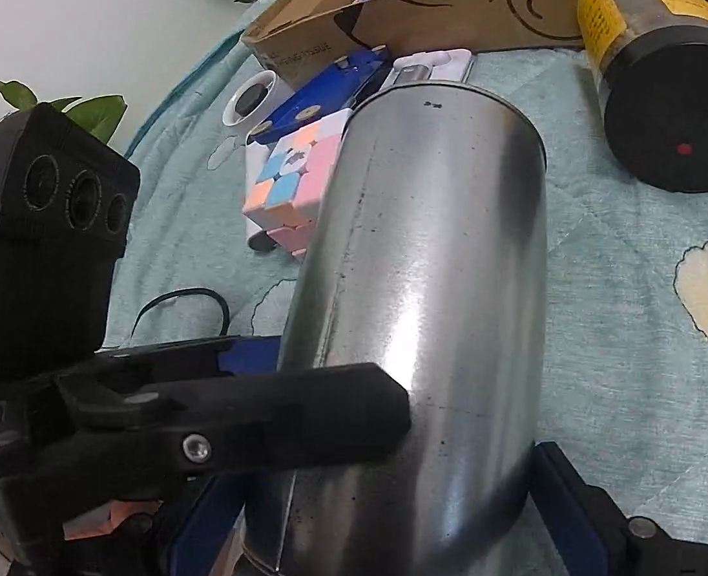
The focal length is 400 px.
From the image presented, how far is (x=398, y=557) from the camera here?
0.237 feet

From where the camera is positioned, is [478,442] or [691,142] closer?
[478,442]

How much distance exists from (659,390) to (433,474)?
0.344 ft

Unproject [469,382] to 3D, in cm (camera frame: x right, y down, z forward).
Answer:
(2.6, 2.2, 8.7)

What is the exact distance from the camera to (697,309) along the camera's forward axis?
0.381 ft

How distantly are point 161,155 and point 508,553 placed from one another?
1.739 ft

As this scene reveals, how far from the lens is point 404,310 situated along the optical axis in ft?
0.30

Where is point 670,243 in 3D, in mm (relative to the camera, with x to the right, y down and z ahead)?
(138, -24, 134)

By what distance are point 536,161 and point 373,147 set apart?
2.17 inches

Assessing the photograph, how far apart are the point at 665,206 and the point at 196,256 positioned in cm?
30.8

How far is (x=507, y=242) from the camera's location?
0.10 metres

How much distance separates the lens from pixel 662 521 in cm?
9.0

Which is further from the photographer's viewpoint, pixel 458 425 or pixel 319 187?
pixel 319 187

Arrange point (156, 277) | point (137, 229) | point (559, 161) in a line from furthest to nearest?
point (137, 229), point (156, 277), point (559, 161)

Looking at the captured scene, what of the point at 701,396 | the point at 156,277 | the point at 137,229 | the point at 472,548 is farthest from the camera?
the point at 137,229

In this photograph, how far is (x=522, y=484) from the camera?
90mm

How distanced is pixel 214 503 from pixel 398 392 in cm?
5.3

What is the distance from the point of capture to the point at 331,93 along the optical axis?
8.29 inches

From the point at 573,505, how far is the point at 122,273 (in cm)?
40.1

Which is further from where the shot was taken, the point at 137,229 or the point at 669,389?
the point at 137,229

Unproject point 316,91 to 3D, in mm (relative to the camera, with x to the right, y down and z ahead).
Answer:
(-25, -122, 225)

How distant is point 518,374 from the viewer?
93 millimetres

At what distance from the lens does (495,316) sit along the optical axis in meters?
0.09
